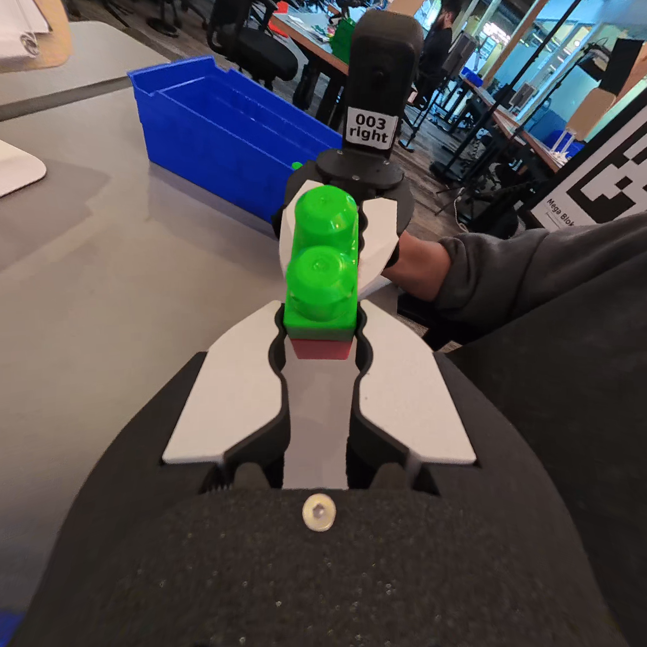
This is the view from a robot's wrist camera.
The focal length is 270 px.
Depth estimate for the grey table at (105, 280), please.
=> 28.0 centimetres
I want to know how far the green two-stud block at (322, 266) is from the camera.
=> 10.0 centimetres
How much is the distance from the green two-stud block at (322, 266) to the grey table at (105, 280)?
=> 28.9 centimetres
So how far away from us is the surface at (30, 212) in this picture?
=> 28.6 centimetres
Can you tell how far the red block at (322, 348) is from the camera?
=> 13.4 centimetres
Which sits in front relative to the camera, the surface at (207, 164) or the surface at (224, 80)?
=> the surface at (207, 164)
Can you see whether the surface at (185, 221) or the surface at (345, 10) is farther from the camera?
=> the surface at (345, 10)
